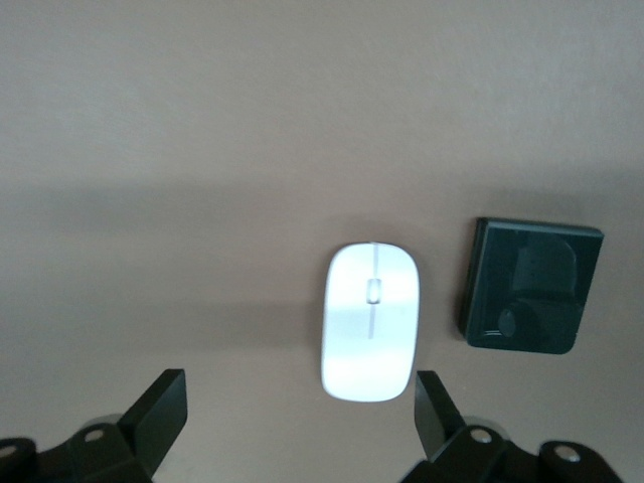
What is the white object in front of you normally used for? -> It is a mouse, normally used to move a pointer and click on a computer.
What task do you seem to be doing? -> Possibly reaching for the mouse
Of the surface at column 233, row 71 and the surface at column 550, row 430, which is a longer way from the camera? Answer in a sentence. -> The surface at column 550, row 430 is more distant.
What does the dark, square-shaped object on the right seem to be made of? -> It seems to be made of shiny, dark plastic or glass.
The surface at column 119, row 134 is how far from the camera, in m? Tell me briefly. -> Looks like 0.239 meters.
What's the camera depth reading for the mouse at column 369, row 320, in m? Tell me briefly. -> Somewhere near 0.241 meters.
distance camera the surface at column 460, row 380
Answer in m. Answer in a sentence. -> The camera is 0.275 meters from the surface at column 460, row 380.
